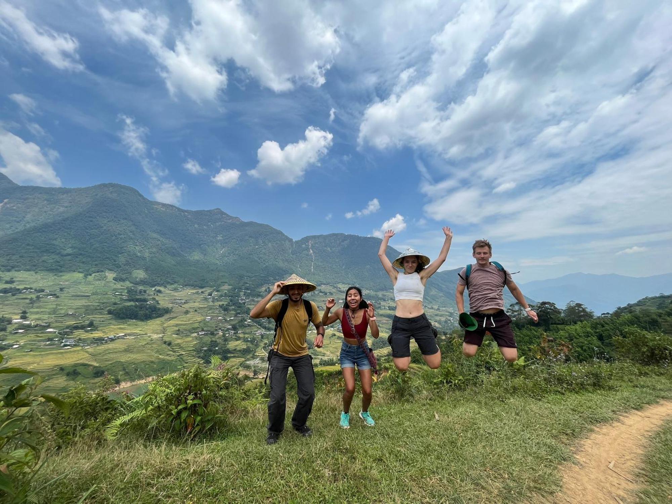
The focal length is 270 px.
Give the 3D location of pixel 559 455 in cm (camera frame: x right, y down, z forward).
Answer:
(288, 262, 347)

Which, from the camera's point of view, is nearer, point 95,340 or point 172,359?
point 172,359

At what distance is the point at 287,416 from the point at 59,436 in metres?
3.63

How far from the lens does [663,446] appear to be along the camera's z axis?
12.1 feet

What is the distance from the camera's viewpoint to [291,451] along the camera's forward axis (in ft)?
11.8

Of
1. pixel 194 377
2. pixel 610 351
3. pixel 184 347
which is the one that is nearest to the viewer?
pixel 194 377

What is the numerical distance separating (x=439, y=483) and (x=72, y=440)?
5.16m

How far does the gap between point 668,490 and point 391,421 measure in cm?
327

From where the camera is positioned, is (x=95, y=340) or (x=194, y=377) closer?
(x=194, y=377)

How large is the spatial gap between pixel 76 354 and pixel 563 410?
77282 millimetres

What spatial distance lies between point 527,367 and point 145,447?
884 centimetres

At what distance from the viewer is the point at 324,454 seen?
11.4ft

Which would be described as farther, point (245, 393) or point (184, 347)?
point (184, 347)

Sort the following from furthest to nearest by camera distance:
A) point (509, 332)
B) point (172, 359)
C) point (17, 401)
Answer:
1. point (172, 359)
2. point (509, 332)
3. point (17, 401)

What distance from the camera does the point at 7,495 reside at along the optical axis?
209cm

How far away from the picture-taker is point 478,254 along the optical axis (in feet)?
18.2

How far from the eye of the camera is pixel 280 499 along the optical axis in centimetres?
267

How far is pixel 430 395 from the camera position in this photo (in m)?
6.32

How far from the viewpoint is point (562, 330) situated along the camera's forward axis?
43.5 meters

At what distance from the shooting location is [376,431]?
432 centimetres

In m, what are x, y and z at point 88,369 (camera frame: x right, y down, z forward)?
(-42.28, 20.12, 45.94)

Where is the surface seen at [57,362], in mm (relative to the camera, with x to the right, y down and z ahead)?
(-50699, 20127, 49031)

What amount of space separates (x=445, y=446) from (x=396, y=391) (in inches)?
128
